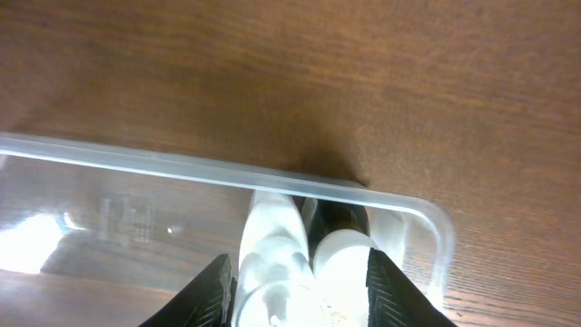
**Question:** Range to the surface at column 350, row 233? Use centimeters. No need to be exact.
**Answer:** 13 centimeters

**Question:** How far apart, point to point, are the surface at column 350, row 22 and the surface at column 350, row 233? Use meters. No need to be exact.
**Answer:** 0.16 meters

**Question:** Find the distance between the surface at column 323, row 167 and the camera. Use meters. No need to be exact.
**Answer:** 0.23 meters

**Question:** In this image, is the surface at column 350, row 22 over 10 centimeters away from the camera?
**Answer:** yep

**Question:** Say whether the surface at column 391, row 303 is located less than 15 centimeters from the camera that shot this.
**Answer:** yep

